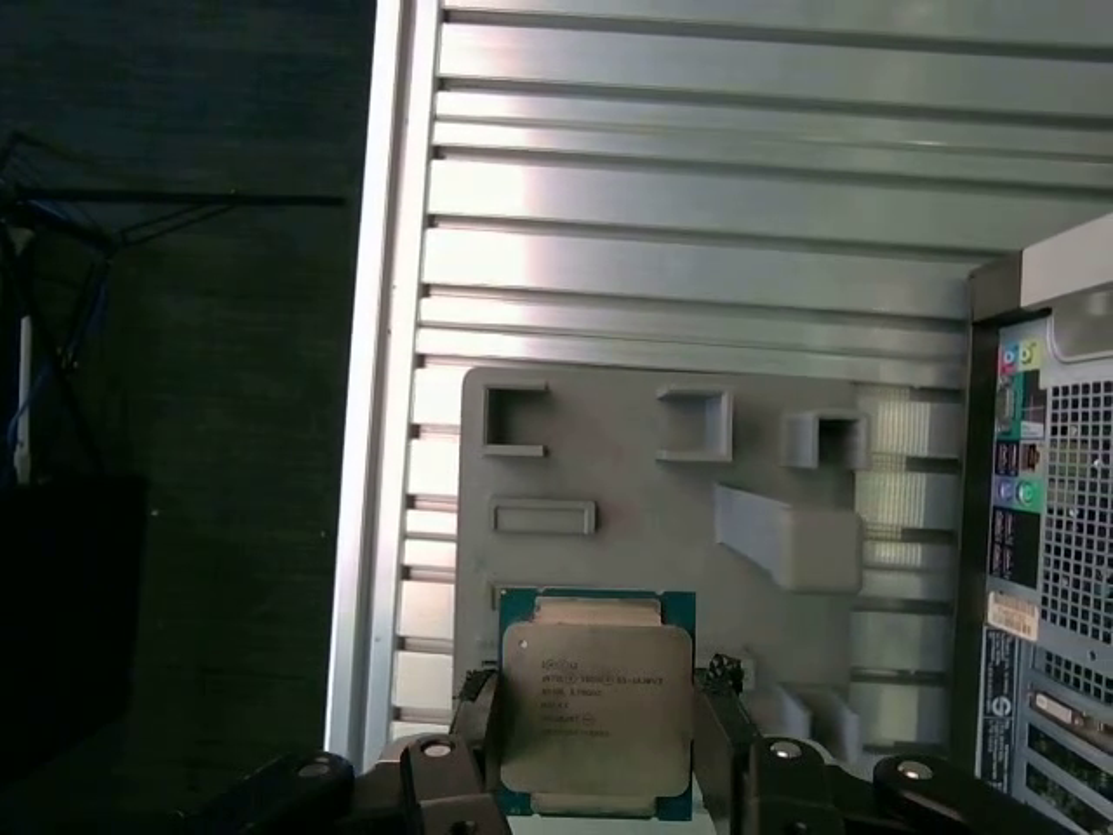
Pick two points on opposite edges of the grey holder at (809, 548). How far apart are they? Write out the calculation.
True size ≈ 2.7 cm
Edges: (778, 582), (794, 507)
Size in pixels = √((794 - 778)² + (582 - 507)²) = 77 px
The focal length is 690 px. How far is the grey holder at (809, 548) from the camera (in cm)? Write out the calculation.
Distance from the camera = focal length × true size / size in pixels = 690 × 2.7 / 77 = 24.2 cm
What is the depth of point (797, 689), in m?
0.376
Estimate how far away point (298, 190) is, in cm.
123.5
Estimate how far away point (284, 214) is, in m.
1.233
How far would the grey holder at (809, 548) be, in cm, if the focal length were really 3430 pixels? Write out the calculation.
Distance from the camera = focal length × true size / size in pixels = 3430 × 2.7 / 77 = 120.3 cm
